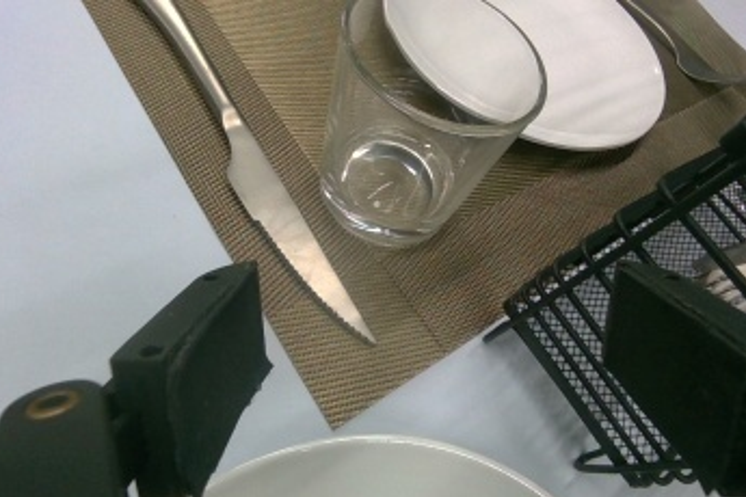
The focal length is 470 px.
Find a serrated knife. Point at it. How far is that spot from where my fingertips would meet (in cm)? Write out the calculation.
Where the fingertips would meet: at (429, 290), depth ≈ 11.4 cm
Serrated knife: at (277, 204), depth ≈ 20.7 cm
Forward = object depth - fingertip depth = 20.7 - 11.4 = 9.3 cm
Right of the fingertips ≈ -5.9 cm
Down from the fingertips ≈ -3.2 cm
Straight-line distance = √(forward² + right² + down²) = √(9.3² + (-5.9)² + (-3.2)²) = 11.5 cm
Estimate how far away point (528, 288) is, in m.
0.175
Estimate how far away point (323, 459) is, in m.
0.147
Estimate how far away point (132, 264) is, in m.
0.182
